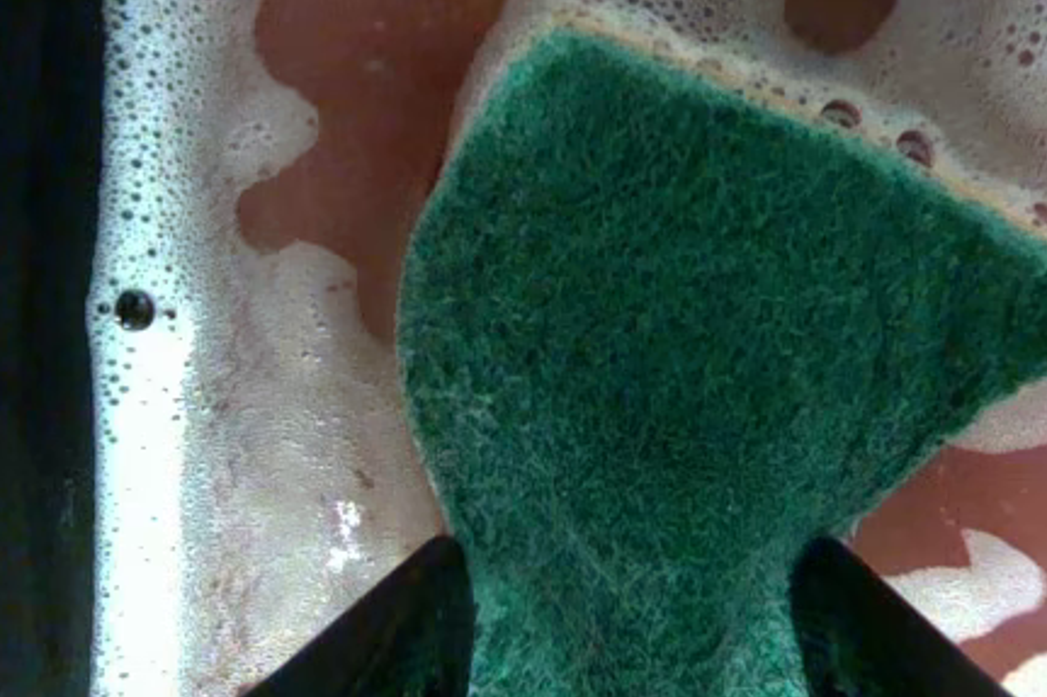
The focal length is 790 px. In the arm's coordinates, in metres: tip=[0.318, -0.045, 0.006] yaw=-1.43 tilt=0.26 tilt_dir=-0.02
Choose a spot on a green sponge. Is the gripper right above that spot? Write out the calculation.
Green sponge: pixel (717, 314)
Spot straight below the gripper: (626, 585)
Error right in the image ~ 0.010 m
Error up in the image ~ 0.033 m
Image right, in the arm's axes = (cos(yaw), sin(yaw)) = (cos(-1.43), sin(-1.43)) = (0.140, -0.990)
Image up, in the arm's axes = (-sin(yaw), cos(yaw)) = (0.990, 0.140)
Move = error right * image right + error up * image up = 0.010 * (0.140, -0.990) + 0.033 * (0.990, 0.140) = (0.034, -0.005) m
Target = tip + move = (0.318, -0.045) + (0.034, -0.005) = (0.352, -0.050) m
Distance to move = sqrt(0.034**2 + (-0.005)**2) = 0.034 m
Lined up (within 0.02 m)? 0.034 >= 0.02, so no
